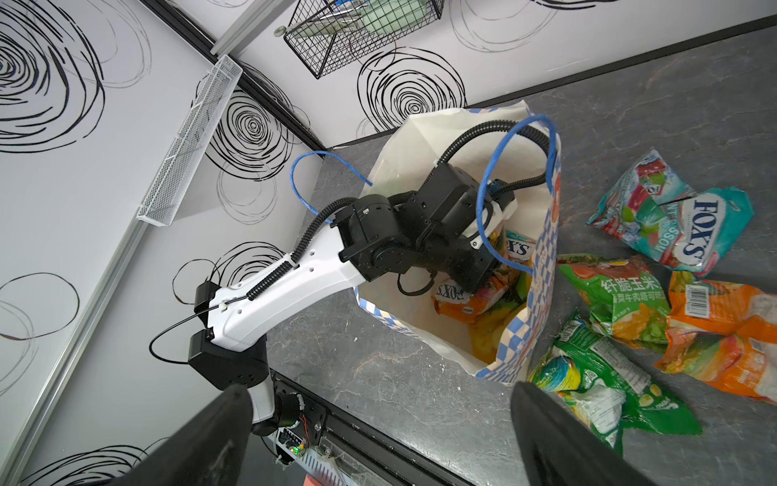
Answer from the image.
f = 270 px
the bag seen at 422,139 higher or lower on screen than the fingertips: Higher.
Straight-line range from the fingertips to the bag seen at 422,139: 0.357m.
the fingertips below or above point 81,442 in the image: Above.
